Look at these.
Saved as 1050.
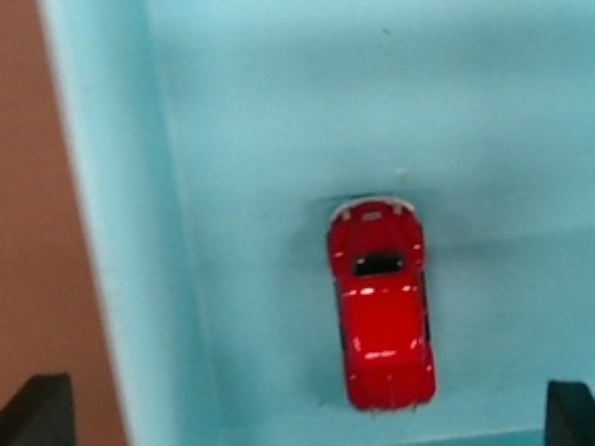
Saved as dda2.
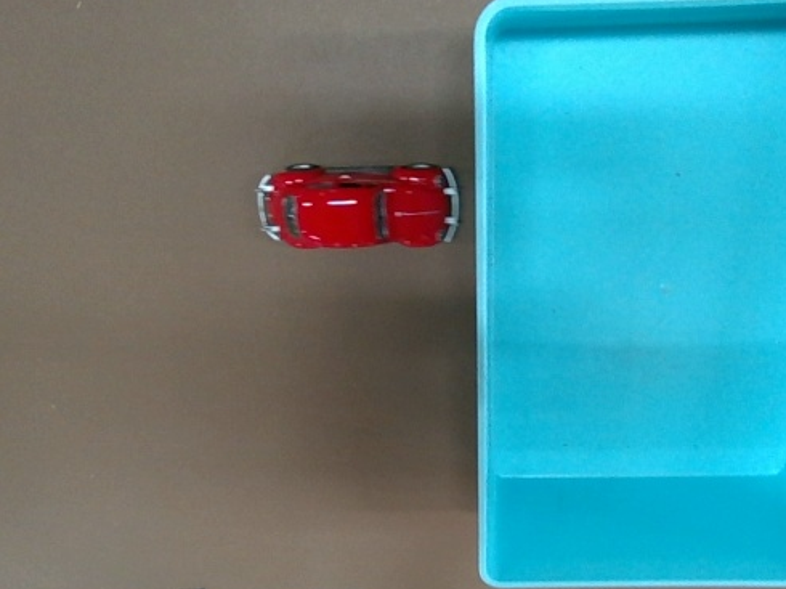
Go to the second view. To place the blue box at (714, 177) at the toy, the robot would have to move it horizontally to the left in the image.
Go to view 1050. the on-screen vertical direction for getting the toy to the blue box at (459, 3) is up
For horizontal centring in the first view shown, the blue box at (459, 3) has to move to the left.
